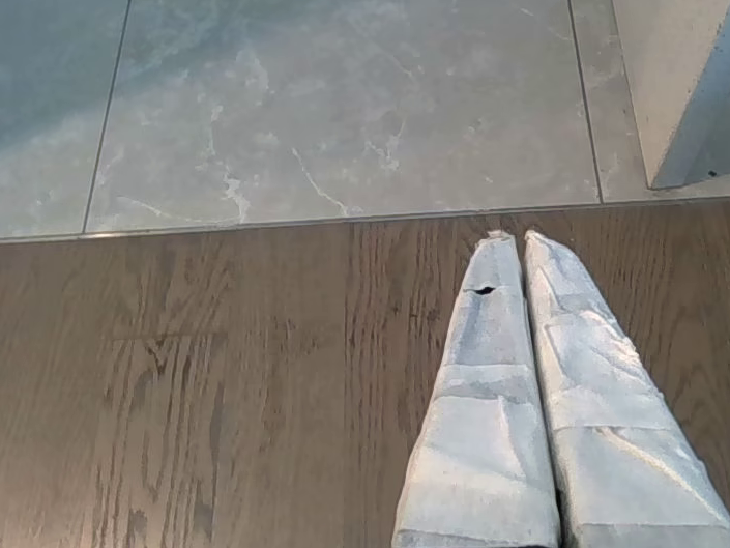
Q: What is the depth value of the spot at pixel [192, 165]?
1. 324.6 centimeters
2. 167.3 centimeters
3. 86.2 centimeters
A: 3.
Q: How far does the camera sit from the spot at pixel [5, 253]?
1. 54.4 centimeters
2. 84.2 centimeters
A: 2.
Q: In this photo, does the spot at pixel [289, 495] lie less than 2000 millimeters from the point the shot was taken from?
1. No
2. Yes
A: 2.
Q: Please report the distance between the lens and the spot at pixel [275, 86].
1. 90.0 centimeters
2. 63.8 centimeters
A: 1.
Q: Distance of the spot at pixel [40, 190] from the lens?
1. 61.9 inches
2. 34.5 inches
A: 2.
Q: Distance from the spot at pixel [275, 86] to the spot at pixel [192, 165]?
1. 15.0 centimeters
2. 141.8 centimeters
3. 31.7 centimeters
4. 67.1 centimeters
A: 1.
